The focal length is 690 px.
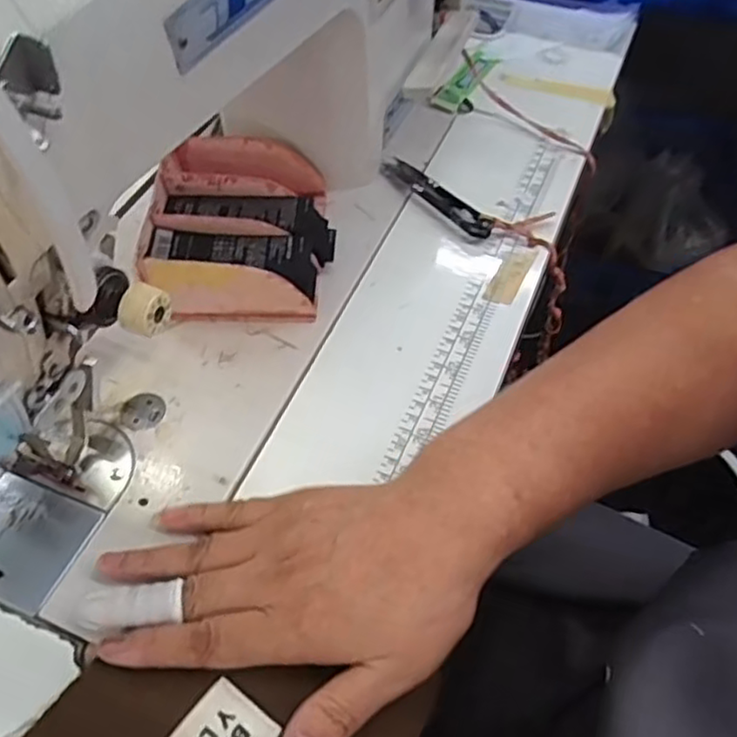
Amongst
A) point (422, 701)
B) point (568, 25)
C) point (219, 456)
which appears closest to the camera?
point (422, 701)

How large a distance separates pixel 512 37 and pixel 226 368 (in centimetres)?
43.1

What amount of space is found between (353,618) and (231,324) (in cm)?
20.7

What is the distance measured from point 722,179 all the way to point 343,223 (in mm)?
989

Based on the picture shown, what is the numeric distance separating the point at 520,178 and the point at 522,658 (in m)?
0.349

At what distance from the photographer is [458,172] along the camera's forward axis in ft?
1.681

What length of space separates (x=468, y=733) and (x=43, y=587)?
0.321 m

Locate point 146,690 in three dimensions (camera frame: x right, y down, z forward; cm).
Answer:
(-9.4, 13.7, 29.2)

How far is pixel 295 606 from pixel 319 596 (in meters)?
0.011

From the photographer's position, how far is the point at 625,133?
3.782 ft

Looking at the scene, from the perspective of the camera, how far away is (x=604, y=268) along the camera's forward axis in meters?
1.024

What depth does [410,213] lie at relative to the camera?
483mm

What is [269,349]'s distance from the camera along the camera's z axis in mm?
414

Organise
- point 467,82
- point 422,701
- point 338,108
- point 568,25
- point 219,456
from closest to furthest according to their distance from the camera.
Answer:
1. point 422,701
2. point 219,456
3. point 338,108
4. point 467,82
5. point 568,25

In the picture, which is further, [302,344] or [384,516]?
[302,344]

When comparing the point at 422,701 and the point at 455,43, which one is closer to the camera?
the point at 422,701

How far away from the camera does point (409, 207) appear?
1.594 ft

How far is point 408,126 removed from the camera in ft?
1.752

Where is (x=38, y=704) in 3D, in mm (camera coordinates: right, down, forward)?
(-141, 144, 295)

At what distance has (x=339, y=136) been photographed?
0.483 metres

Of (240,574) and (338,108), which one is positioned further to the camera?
(338,108)

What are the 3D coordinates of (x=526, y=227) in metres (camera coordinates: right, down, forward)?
(0.107, -0.095, 0.467)

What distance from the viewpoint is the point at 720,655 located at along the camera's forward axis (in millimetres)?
271
